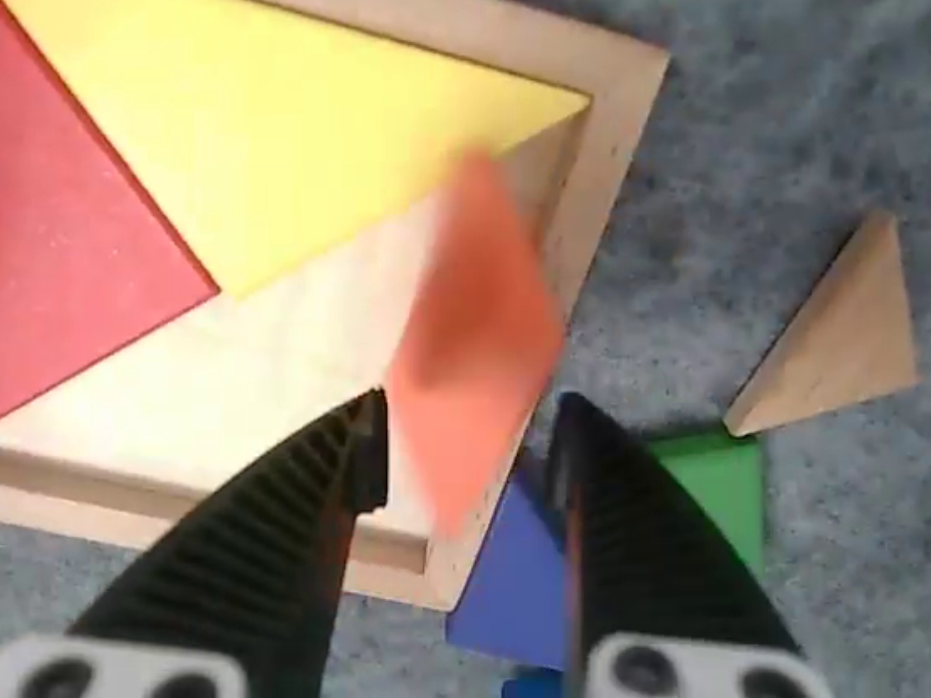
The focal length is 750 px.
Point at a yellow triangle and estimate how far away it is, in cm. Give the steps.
Position in the image: (269, 111)
Edges: (199, 258), (271, 6)
Size in the image = √((271 − 199)² + (258 − 6)²) = 262 px
Actual size ≈ 4.5 cm
Distance from the camera = focal length × actual size / size in the image = 750 × 4.5 / 262 = 12.9 cm
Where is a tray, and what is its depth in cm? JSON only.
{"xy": [613, 161], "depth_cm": 12.5}
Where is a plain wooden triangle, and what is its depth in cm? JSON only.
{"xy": [831, 348], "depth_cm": 14.0}
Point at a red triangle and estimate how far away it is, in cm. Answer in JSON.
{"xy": [26, 229], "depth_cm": 13.3}
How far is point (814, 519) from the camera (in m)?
0.164
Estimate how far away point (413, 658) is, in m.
0.184
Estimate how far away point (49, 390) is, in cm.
15.0
